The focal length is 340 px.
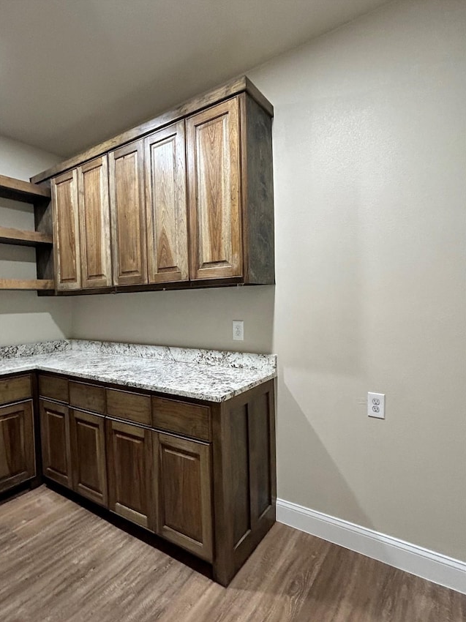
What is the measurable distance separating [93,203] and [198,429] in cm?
178

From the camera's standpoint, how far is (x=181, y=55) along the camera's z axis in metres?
1.95

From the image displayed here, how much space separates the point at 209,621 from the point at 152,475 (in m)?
0.66

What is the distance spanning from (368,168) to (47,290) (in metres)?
2.62

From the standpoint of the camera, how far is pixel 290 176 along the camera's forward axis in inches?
76.6

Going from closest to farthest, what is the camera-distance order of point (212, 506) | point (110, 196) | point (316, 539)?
1. point (212, 506)
2. point (316, 539)
3. point (110, 196)

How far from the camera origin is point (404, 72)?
161 centimetres

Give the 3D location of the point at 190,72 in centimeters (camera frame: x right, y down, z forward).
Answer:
(-26, -147, 210)

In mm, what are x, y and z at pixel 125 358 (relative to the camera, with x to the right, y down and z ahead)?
(-844, 371, 2663)

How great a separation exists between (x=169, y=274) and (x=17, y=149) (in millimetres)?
2040

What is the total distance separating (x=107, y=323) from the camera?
117 inches

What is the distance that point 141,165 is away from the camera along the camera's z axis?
213 centimetres

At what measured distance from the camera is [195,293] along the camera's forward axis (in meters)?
2.36

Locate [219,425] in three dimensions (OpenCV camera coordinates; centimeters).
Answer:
(-6, 52, 154)

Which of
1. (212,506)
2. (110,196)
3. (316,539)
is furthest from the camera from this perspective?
(110,196)

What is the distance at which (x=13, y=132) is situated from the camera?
2752 millimetres

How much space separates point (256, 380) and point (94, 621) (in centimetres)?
122

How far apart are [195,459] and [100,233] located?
1.66 m

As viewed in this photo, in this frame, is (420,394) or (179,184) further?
(179,184)

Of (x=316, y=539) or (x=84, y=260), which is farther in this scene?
(x=84, y=260)

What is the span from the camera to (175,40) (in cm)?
184

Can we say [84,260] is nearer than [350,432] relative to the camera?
No

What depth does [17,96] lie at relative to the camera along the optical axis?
2.30 metres
